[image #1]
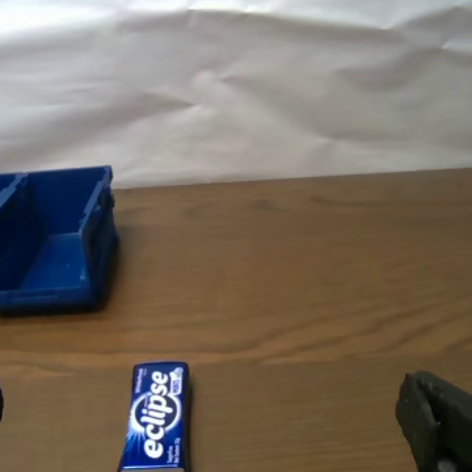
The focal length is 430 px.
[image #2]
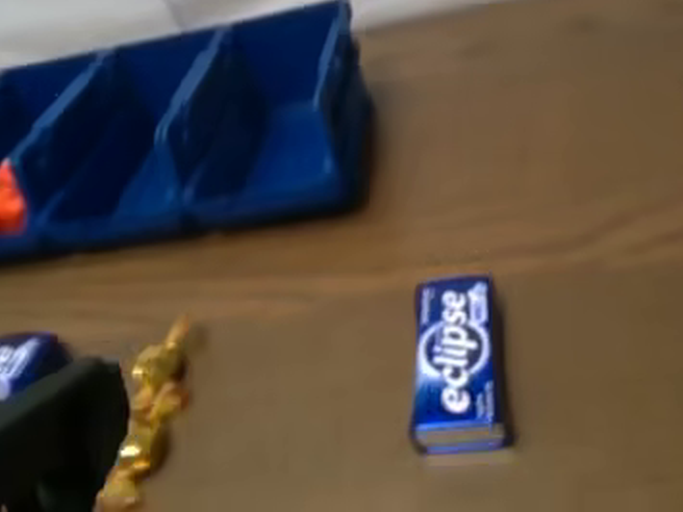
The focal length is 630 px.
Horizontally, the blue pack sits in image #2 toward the right.
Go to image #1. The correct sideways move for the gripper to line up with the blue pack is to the left.
